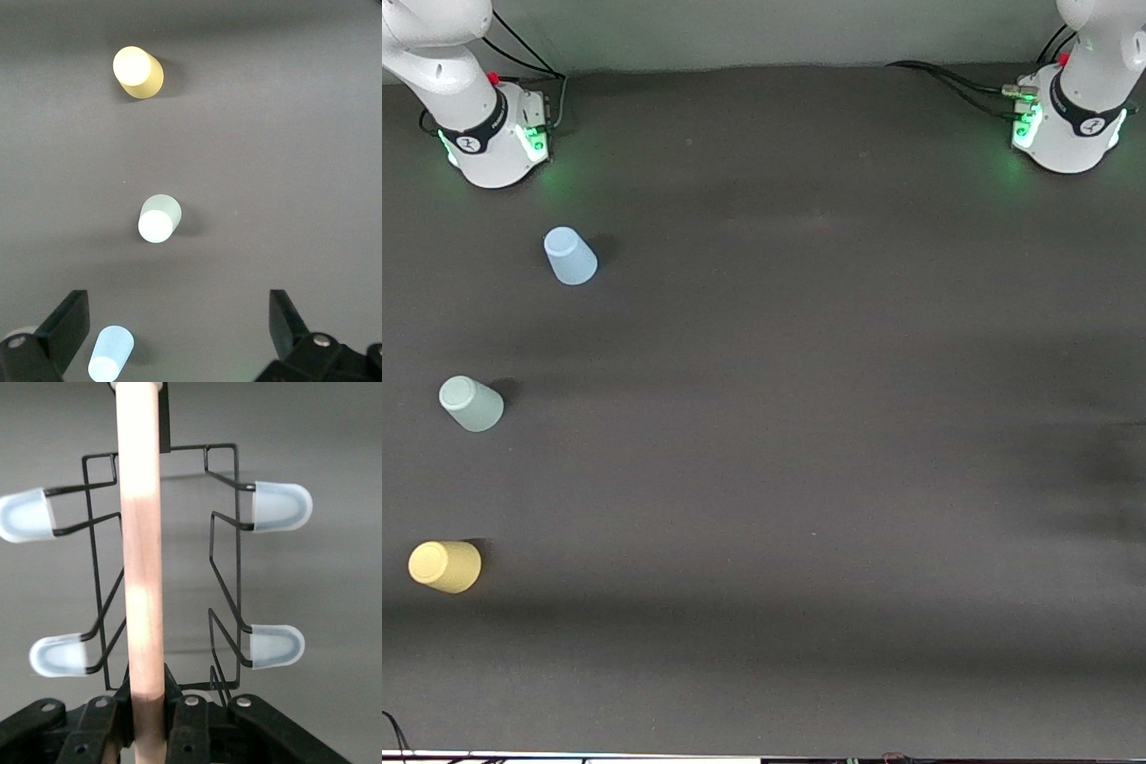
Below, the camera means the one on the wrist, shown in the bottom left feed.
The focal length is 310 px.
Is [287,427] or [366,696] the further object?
[366,696]

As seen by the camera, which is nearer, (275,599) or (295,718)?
(275,599)

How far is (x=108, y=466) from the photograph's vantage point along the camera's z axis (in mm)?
376

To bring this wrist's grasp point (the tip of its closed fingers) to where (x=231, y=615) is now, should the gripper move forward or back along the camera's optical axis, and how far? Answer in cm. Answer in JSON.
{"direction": "forward", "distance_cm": 26.4}

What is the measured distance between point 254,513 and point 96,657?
37.8 centimetres

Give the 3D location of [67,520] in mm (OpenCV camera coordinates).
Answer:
(-160, -69, 391)

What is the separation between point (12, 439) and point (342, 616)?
0.485 metres

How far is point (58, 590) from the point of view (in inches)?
16.34

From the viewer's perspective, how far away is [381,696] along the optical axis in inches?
18.12

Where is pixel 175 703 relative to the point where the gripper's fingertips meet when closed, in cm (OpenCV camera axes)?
(1.4, -1.2, -4.0)

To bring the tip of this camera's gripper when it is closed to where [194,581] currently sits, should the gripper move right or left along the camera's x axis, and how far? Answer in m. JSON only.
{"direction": "right", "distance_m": 0.024}

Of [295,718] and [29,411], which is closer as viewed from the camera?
[29,411]

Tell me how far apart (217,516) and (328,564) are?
0.516 feet

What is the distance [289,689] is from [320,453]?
0.321 meters

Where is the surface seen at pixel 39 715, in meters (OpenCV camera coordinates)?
(-0.054, 0.051, 0.105)

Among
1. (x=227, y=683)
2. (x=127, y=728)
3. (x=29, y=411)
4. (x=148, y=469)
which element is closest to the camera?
(x=148, y=469)

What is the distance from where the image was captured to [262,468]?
0.379 metres

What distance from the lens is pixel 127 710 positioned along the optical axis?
0.126 m

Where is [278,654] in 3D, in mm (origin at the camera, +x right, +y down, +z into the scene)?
(42, 39, 151)

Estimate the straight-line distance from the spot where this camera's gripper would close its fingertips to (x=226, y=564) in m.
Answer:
0.266

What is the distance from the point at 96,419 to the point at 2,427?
11.7 centimetres

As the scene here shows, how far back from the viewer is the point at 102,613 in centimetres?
41.9

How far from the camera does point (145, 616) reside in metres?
0.113

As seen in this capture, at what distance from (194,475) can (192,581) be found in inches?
5.32

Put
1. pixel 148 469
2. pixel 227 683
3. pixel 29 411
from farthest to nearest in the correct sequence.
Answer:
1. pixel 227 683
2. pixel 29 411
3. pixel 148 469

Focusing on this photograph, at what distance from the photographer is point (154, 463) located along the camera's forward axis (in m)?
0.104

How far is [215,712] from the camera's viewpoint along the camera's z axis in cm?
11.5
